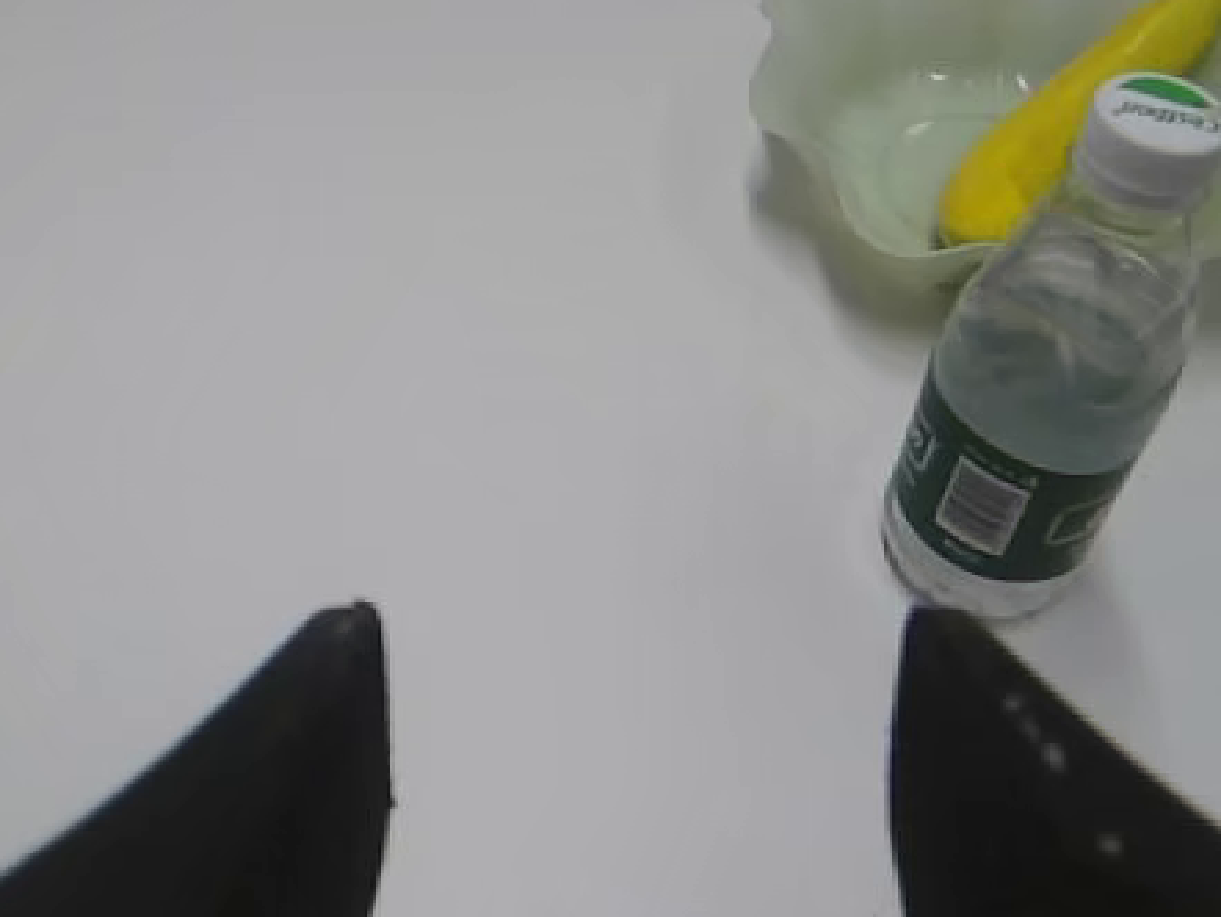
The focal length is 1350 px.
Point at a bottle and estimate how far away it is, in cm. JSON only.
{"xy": [1059, 360], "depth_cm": 33.4}
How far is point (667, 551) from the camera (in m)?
0.422
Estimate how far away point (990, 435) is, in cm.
35.3
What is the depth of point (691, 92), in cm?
58.4
